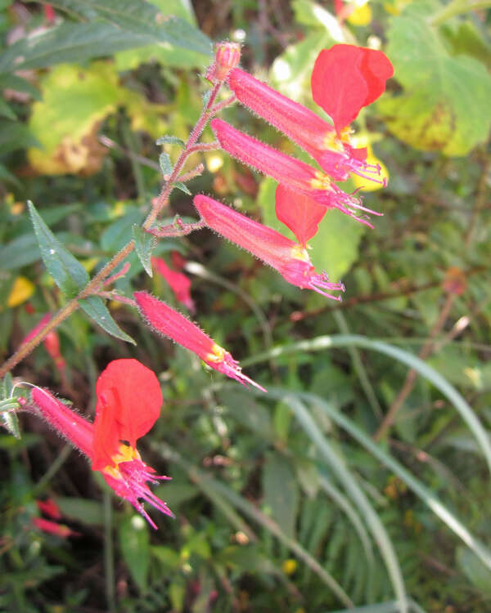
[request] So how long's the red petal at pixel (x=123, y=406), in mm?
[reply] 15 mm.
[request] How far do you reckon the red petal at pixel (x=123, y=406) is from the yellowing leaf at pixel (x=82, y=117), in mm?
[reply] 129 mm.
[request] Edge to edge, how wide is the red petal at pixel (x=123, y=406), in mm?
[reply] 9 mm.
